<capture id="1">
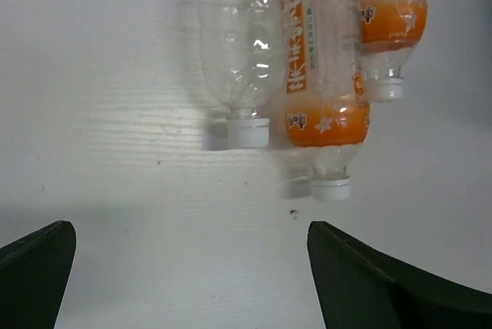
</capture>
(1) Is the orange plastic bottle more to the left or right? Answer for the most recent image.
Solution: Right
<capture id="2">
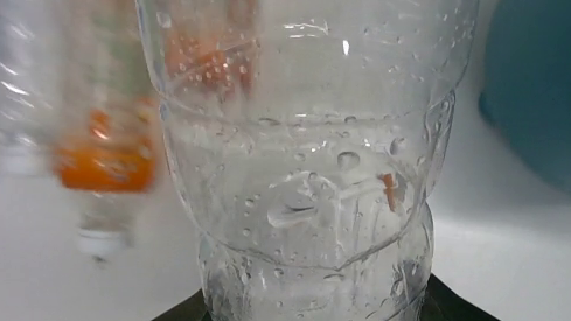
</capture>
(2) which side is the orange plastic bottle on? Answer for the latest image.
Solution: Left
